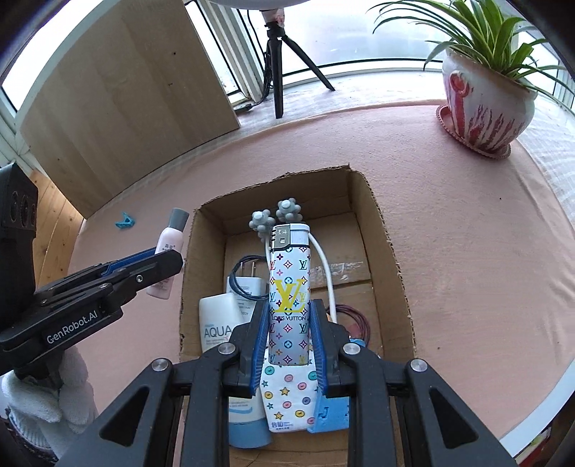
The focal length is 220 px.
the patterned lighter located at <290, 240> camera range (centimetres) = 13
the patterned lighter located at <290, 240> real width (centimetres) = 2
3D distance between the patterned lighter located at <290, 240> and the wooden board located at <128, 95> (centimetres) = 45
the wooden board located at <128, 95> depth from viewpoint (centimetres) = 26
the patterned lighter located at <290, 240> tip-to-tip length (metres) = 0.08
